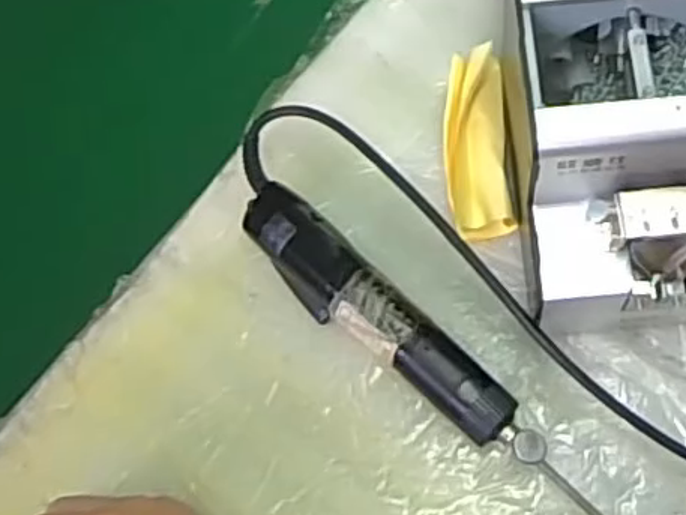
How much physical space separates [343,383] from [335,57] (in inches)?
8.82

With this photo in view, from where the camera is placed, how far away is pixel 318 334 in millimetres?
527

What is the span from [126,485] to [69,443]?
43mm

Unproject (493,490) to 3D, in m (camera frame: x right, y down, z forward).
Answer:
(0.086, 0.130, 0.487)

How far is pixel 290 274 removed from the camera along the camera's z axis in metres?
0.532

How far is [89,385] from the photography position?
0.547m

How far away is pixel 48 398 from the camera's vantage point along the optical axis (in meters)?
0.547

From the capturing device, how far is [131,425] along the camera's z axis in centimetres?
53.2

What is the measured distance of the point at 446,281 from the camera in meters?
0.539

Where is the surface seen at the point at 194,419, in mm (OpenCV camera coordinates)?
(-83, 94, 530)

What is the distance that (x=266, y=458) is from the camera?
1.695 ft

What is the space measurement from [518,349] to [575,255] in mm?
88

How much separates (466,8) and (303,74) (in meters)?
0.124

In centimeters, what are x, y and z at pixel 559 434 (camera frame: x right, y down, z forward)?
(12.6, 10.2, 49.2)

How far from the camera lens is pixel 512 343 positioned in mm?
520

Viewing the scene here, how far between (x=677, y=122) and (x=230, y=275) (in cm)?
28.5

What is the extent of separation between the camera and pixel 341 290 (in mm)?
503

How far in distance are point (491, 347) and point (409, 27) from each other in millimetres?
235
